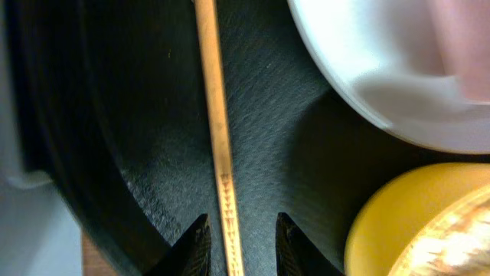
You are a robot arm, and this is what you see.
Question: If I wanted my jaws lined up with the yellow bowl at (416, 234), how far would I slide sideways?
Answer: 6.7 cm right

